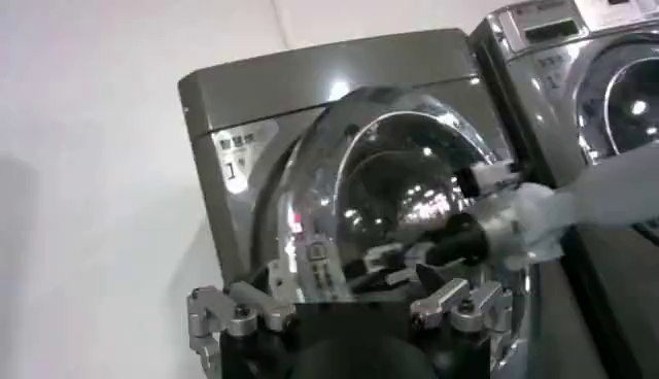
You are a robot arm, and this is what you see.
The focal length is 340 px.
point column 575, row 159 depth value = 0.76 meters
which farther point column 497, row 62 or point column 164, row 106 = Point column 164, row 106
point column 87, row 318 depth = 1.12 meters
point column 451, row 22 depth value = 1.77 meters
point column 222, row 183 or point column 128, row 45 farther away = Point column 128, row 45
